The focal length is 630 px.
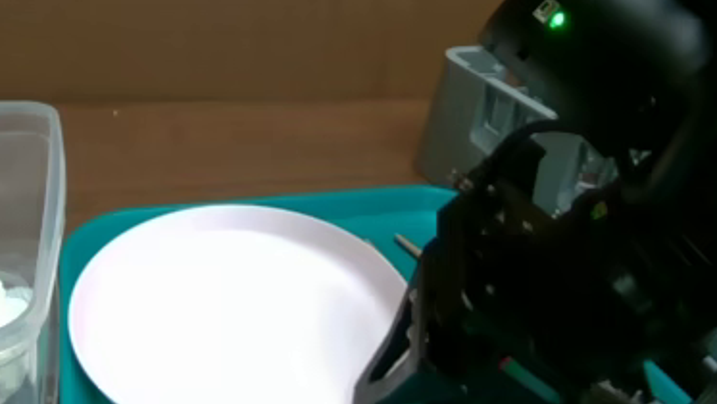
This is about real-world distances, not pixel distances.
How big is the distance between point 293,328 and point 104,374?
0.103m

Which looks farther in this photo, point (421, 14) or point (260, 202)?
point (421, 14)

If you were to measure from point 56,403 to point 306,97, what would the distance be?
437mm

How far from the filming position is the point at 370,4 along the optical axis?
0.623 m

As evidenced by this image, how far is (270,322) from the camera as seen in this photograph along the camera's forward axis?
341mm

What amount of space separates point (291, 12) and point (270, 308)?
1.142 ft

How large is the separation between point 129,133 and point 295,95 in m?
0.185

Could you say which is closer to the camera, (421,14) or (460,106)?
(460,106)

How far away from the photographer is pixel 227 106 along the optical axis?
1.990ft

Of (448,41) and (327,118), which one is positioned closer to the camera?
(327,118)

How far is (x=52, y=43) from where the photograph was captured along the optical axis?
53.2 centimetres

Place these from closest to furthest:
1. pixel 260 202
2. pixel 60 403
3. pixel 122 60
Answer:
pixel 60 403, pixel 260 202, pixel 122 60

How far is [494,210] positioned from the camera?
0.255 metres

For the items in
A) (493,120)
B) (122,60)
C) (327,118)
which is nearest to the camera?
(493,120)

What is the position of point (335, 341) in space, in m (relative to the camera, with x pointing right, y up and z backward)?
(-0.013, -0.075, -0.341)

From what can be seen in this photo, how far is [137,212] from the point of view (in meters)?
0.392

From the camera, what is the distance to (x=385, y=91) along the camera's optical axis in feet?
2.235

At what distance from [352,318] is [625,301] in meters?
0.173

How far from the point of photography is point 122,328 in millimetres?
309

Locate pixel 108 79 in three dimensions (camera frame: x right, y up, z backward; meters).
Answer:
(-0.237, 0.116, -0.566)

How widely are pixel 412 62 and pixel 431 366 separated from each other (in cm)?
49.2

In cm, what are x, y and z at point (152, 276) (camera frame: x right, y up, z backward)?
(-11.6, -4.2, -34.1)

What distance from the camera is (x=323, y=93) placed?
2.152 feet
